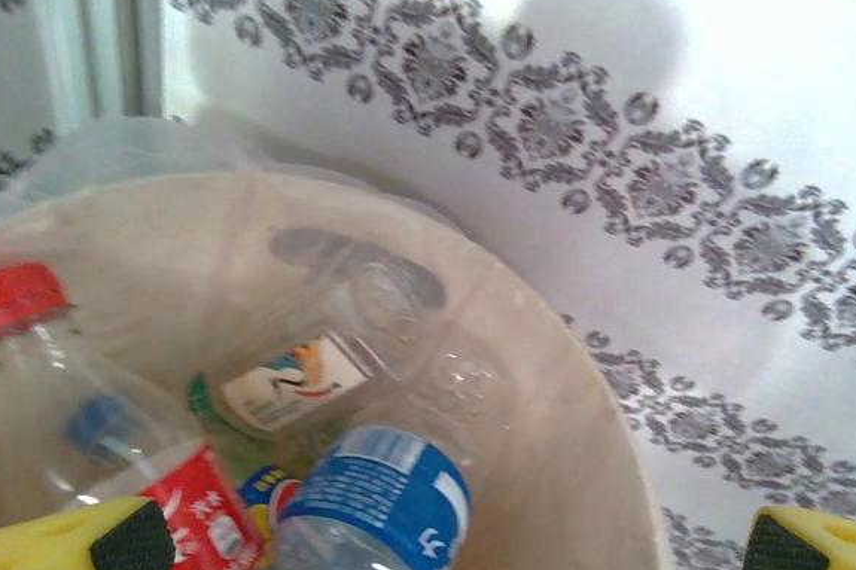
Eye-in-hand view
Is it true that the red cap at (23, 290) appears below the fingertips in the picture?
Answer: no
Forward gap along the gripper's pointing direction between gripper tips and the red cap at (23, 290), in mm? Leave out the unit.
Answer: 111
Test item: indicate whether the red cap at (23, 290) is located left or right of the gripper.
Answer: left
